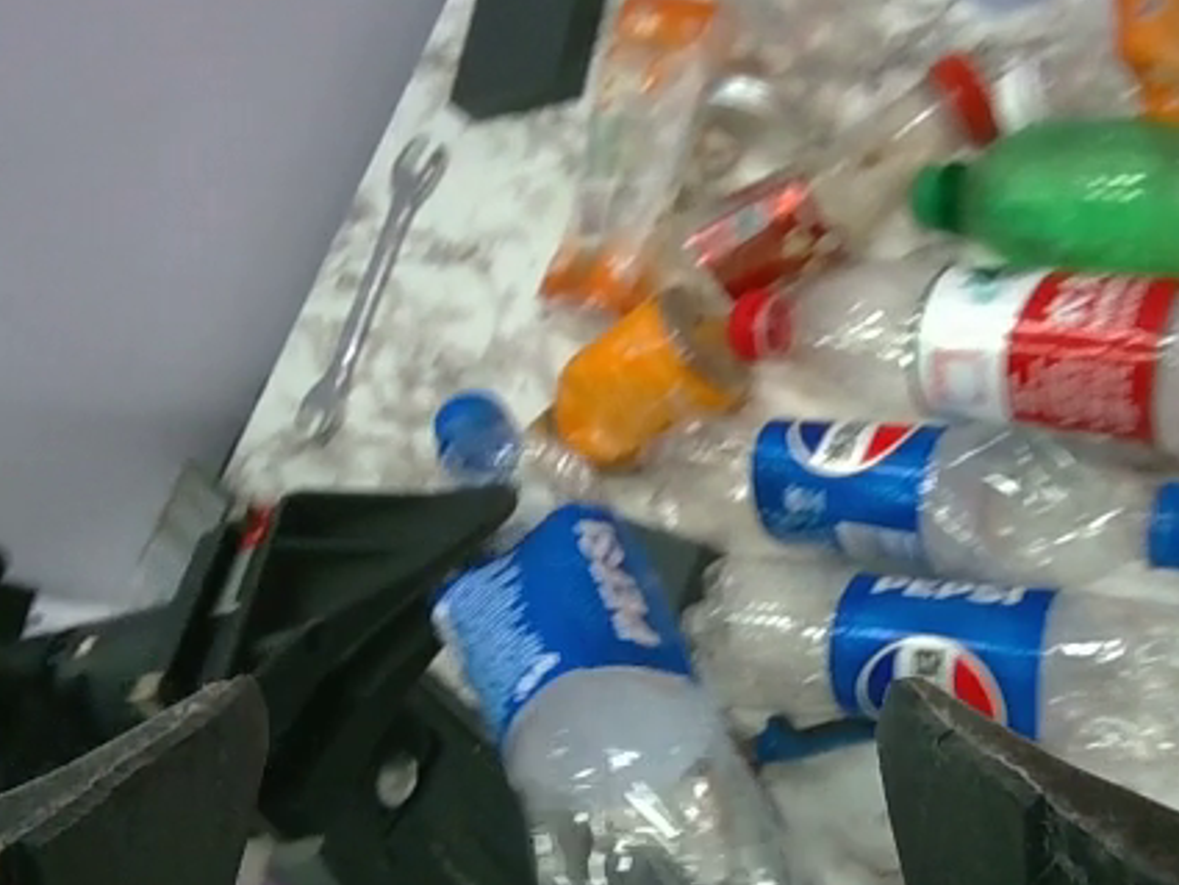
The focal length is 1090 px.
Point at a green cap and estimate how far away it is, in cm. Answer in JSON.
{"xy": [939, 184], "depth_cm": 45.9}
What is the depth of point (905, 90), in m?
0.517
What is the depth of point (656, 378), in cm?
50.4
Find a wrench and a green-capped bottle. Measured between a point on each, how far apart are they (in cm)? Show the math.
Wrench: at (420, 167), depth ≈ 74.9 cm
Green-capped bottle: at (1080, 195), depth ≈ 39.6 cm
Gap in the image plane ≈ 33.2 cm
Depth gap = 74.9 − 39.6 = 35.3 cm
Total distance = √(gap in the image plane² + depth gap²) = √(33.2² + 35.3²) = 48.5 cm
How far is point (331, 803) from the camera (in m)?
0.343
